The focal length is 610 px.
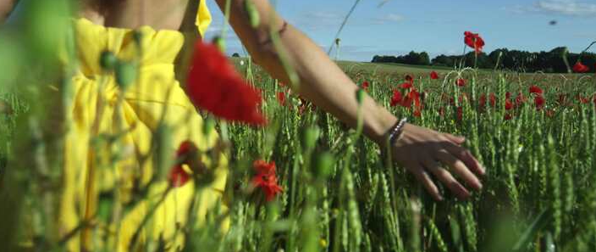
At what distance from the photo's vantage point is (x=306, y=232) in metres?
0.56

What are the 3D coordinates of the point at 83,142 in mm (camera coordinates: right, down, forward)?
(-430, 32, 1229)

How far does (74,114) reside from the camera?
51.8 inches

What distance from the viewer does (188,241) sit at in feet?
2.09

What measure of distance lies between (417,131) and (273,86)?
1.80 metres

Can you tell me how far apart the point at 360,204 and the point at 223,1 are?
64 cm

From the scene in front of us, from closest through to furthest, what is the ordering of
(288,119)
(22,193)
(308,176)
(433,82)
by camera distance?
(22,193), (308,176), (288,119), (433,82)

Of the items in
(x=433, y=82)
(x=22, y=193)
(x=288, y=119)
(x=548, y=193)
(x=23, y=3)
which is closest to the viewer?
(x=23, y=3)

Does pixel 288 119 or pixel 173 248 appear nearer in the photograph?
pixel 173 248

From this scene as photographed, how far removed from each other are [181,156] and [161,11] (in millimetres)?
1130

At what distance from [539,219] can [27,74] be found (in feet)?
2.65

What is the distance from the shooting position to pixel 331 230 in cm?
152

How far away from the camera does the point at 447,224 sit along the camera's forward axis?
1.46 metres

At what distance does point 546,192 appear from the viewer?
1181 millimetres

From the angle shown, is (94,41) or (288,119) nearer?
(94,41)

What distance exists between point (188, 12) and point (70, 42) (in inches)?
53.1

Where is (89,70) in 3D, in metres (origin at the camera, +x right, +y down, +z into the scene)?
(-0.50, -0.13, 1.46)

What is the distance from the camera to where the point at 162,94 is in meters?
1.44

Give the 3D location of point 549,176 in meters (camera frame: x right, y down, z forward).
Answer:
(0.38, 0.08, 0.92)

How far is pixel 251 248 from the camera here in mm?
1021

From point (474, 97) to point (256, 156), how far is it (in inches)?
28.1

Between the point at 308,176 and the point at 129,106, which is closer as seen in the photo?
the point at 308,176

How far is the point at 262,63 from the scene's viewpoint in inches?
61.3
